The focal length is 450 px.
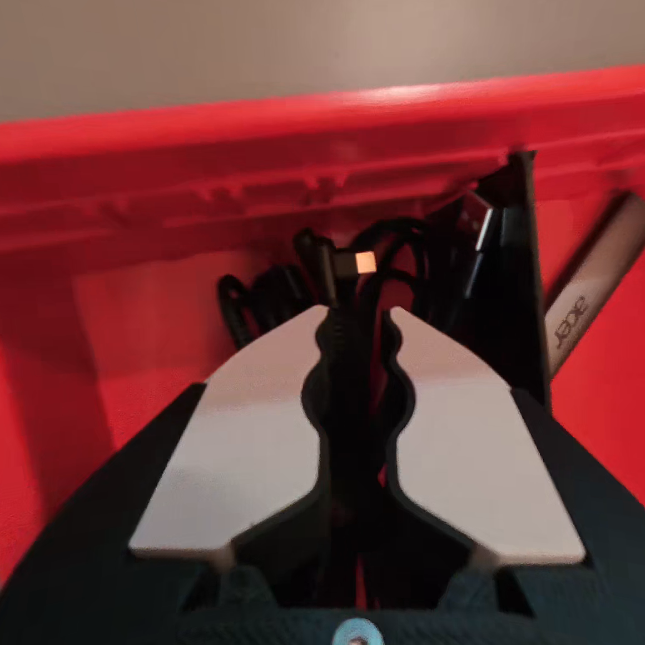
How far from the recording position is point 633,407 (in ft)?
0.65

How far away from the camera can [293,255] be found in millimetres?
173

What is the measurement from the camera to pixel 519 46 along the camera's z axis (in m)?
0.18

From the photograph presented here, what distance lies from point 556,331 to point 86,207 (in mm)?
170

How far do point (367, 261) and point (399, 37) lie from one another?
0.10m

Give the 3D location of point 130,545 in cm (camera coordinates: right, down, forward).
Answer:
(-2.7, 3.2, 6.6)

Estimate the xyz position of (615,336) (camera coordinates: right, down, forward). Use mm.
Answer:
(135, 7, 194)

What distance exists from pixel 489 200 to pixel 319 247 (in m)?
0.05

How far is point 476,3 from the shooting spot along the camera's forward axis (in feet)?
0.58

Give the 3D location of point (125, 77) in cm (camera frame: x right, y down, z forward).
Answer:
(-6.7, -8.5, 16.7)

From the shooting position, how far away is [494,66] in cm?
18.1

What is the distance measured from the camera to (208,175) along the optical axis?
0.09 m

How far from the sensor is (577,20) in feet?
0.60

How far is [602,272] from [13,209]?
0.652 ft

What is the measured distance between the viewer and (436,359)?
10.3 cm

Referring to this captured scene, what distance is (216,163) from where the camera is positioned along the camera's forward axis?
0.09 metres
